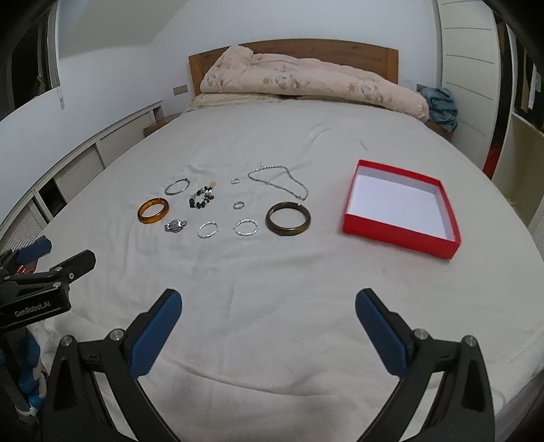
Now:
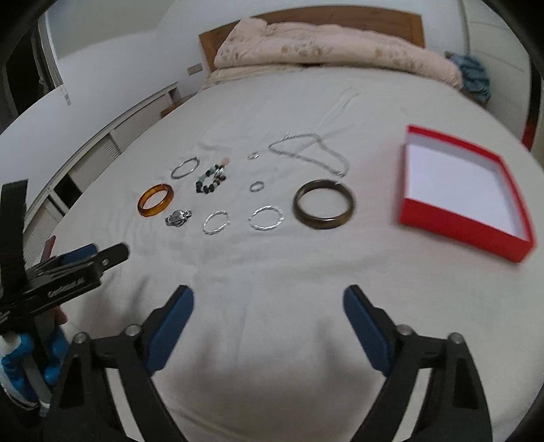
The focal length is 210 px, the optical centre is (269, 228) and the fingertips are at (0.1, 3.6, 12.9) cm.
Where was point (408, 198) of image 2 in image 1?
[348, 214]
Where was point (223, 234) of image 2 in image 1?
[214, 238]
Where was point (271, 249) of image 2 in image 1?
[250, 248]
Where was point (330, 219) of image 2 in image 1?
[293, 229]
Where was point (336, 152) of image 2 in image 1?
[299, 182]
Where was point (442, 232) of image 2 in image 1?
[376, 238]
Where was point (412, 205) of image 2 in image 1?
[351, 218]
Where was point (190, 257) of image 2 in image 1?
[188, 255]
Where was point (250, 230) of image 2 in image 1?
[235, 235]
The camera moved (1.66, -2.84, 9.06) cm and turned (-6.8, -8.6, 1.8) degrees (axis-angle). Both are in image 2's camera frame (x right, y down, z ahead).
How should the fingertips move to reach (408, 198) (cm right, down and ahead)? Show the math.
Match in image 1: (348, 214)
Lens distortion: too large to triangulate
Estimated depth ~ 17.2 cm
Right of the camera ~ 13.7 cm
Down from the camera ~ -3.0 cm
From the fingertips = (right, down, depth) - fingertips = (13.7, -3.0, 17.2) - (0.1, 3.6, 12.9) = (13.6, -6.6, 4.3) cm
Would the fingertips close on that exact spot? no
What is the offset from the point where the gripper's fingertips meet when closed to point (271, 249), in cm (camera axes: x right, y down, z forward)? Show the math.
Match in image 1: (250, 248)
Lens distortion: small
Corrected for the turn = (250, 248) rotated by (6.8, 8.6, -1.8) degrees = (282, 223)
Shift in y = 223 - 249 = -26 px
Pixels from centre = 223 - 228 = -5 px
Depth = (focal length * move down - pixels from centre * move ahead) / shift = (210 * (-2.84) - (-5) * 9.06) / (-26) = (-596.4 - (-45.3)) / (-26) = -551.1 / (-26) = 21.2 cm
Right of the camera = (x - centre x) * depth / focal length = (271 - 269) * 21.2 / 210 = 0.2 cm
Down from the camera = (y - centre y) * depth / focal length = (249 - 228) * 21.2 / 210 = 2.1 cm
From the fingertips = (right, down, depth) - fingertips = (0.2, 2.1, 21.2) - (0.1, 3.6, 12.9) = (0.1, -1.5, 8.3) cm
Would the fingertips close on that exact spot? no
